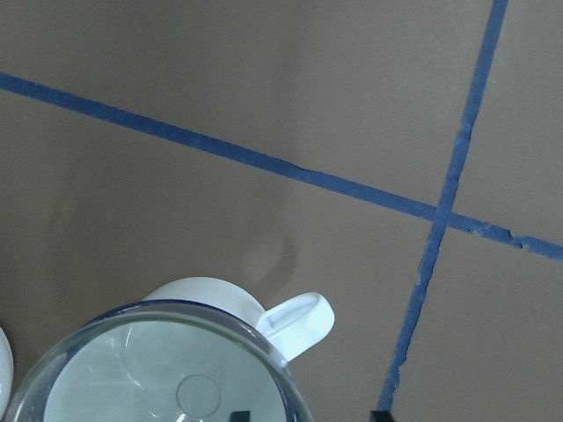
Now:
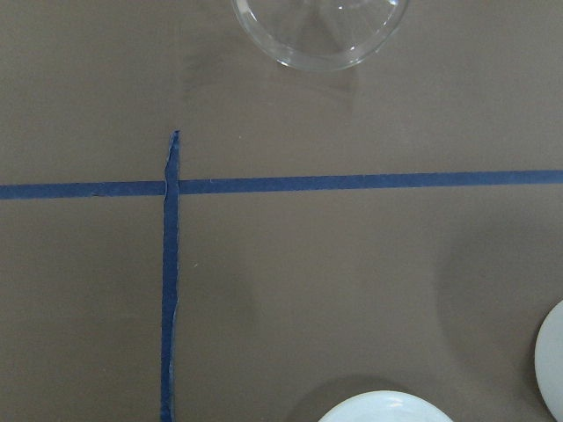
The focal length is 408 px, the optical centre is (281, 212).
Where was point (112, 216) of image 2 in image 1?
out of view
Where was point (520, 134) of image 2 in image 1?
[222, 98]
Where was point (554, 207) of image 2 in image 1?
[221, 187]
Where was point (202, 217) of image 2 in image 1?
out of view
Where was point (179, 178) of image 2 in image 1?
out of view
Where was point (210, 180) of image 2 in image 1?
out of view
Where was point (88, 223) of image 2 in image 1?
out of view
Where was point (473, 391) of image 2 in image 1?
[56, 325]
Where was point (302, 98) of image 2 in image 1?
out of view
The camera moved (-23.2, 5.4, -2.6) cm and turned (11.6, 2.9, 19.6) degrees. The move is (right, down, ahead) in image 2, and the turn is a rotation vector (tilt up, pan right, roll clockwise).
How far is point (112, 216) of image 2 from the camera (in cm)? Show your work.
Same point in image 1: out of view, so can't triangulate
Depth ≈ 25.9 cm
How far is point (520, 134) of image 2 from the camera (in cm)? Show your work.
Same point in image 1: (222, 98)
Lens distortion: small
With the camera's turn undone = (222, 98) rotated by (-11.6, -2.9, -19.6) degrees = (183, 210)
Disparity in x = 183 - 520 = -337 px
Pixels from centre = 183 - 281 = -98 px
Depth = (focal length · move right - pixels from centre · move ahead) / disparity = (408 · (-23.2) - (-98) · (-2.6)) / (-337) = (-9465.6 - 254.8) / (-337) = -9720.4 / (-337) = 28.8 cm
